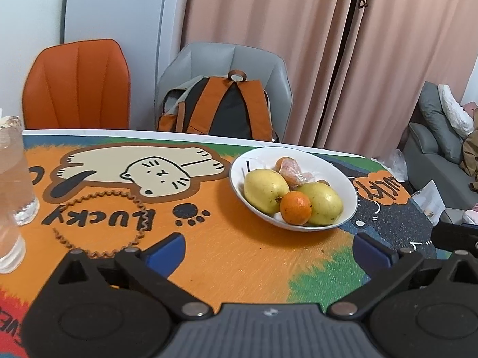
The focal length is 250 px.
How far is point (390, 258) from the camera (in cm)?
9.1
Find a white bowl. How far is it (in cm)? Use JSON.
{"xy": [344, 182], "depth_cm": 42.3}
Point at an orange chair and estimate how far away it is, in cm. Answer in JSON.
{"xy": [78, 85], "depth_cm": 75.3}
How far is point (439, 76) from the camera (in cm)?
171.8
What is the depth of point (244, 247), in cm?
31.3
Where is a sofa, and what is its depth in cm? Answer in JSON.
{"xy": [454, 158], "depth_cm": 163.0}
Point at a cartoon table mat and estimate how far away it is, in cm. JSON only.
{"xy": [239, 254], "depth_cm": 30.2}
